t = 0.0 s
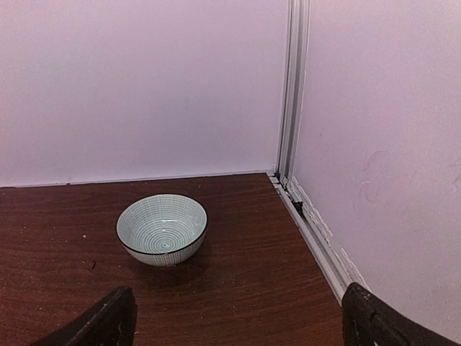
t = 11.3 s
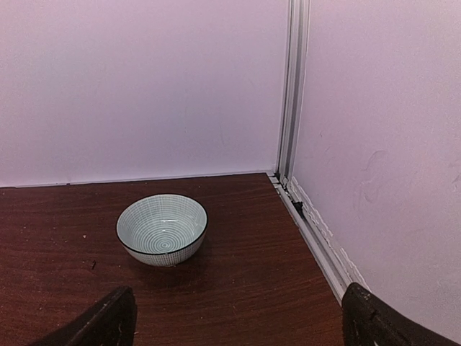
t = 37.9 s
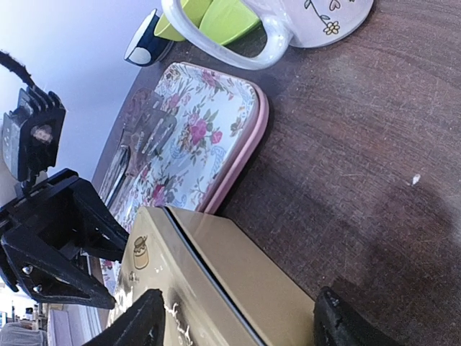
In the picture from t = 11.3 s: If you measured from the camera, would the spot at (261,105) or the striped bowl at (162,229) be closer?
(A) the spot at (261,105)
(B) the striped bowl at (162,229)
B

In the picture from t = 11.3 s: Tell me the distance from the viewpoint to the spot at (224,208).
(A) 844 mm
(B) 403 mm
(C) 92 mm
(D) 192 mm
B

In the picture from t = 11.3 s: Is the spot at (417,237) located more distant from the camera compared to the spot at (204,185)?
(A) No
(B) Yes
A

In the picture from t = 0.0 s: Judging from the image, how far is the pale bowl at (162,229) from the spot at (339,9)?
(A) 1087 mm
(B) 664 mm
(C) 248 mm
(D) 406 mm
D

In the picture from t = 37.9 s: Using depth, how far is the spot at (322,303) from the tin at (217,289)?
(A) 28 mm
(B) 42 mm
B

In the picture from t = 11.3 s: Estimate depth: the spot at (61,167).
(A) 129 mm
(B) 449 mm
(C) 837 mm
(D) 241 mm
B

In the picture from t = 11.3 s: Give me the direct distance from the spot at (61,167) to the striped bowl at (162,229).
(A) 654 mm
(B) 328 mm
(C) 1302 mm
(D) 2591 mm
B

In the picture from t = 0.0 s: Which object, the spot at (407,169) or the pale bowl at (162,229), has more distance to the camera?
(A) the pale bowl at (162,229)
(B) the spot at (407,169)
A

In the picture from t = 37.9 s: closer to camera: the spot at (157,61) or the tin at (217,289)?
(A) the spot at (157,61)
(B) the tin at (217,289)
B

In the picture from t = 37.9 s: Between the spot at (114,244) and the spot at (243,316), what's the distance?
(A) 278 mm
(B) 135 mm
B

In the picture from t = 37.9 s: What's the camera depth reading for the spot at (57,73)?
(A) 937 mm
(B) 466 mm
B

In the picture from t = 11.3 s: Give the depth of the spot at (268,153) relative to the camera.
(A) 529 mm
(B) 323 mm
A

